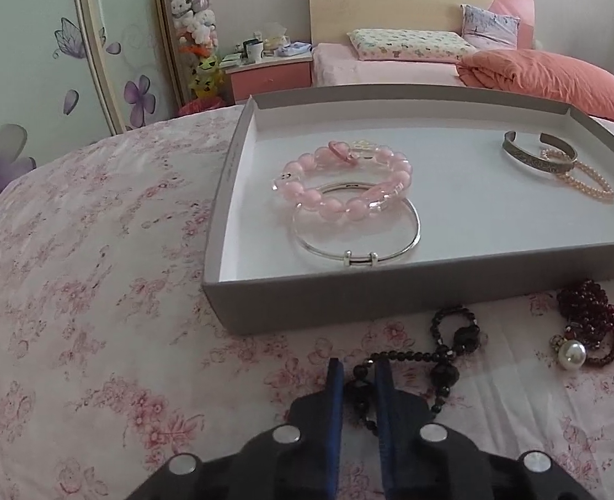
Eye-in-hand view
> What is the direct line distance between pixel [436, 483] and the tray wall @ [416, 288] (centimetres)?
7.8 centimetres
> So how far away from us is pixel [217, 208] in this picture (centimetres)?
15.4 centimetres
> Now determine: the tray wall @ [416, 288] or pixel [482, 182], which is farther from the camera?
pixel [482, 182]
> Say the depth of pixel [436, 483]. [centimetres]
5.4 centimetres
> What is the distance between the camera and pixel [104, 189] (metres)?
0.258 metres
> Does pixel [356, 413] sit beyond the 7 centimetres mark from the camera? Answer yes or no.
yes
